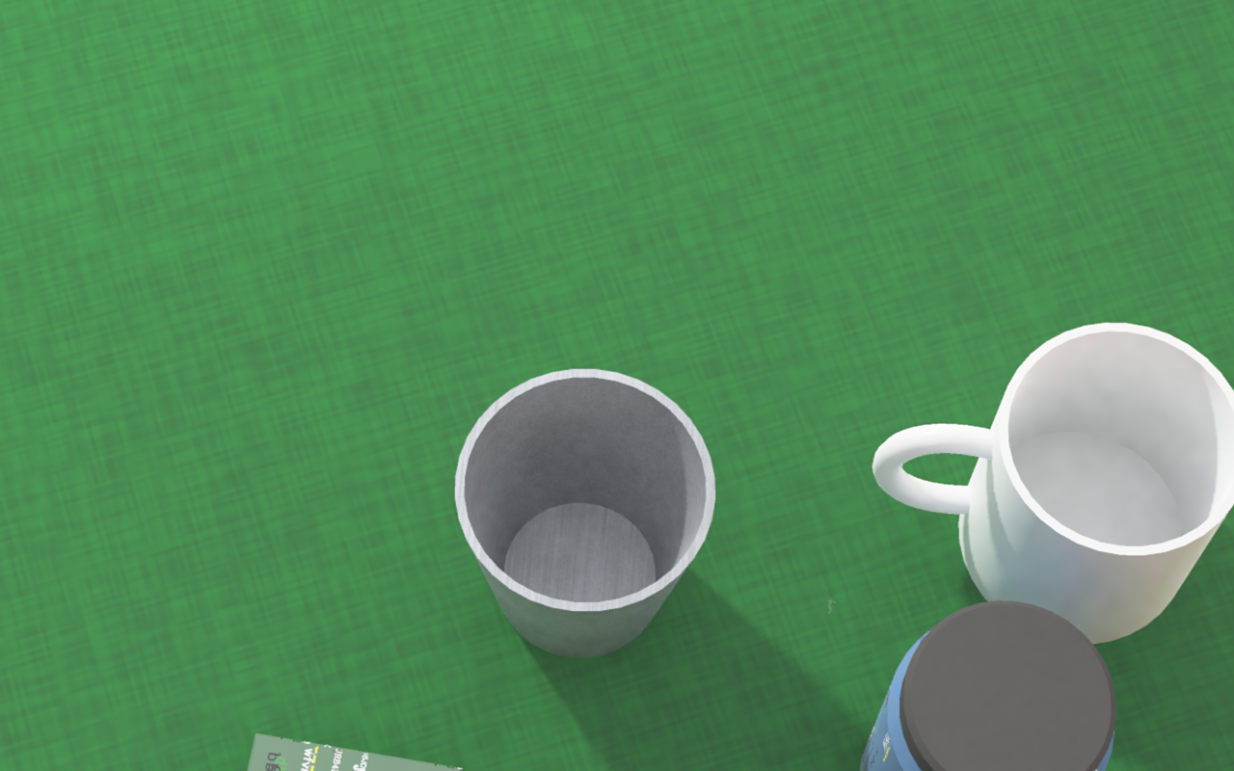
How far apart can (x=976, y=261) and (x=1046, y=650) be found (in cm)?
21.7

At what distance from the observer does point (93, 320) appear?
105.2 centimetres

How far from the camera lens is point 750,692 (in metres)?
1.004

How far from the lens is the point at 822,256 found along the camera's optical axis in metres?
1.073

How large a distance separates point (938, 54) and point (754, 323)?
5.39 inches

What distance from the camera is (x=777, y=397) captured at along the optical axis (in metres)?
1.049

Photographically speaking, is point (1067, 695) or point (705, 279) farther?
point (705, 279)

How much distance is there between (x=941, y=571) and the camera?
1.025 metres

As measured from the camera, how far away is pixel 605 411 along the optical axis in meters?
0.972

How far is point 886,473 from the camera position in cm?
98.3

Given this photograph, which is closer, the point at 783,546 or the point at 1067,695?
the point at 1067,695

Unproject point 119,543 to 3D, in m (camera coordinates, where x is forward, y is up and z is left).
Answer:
(1.018, -0.056, 0.177)

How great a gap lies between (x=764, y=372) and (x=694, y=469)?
0.109 m

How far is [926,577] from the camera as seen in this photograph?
40.29 inches

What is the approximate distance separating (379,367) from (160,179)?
0.113m

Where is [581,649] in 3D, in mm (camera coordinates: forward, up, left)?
(990, -91, 12)
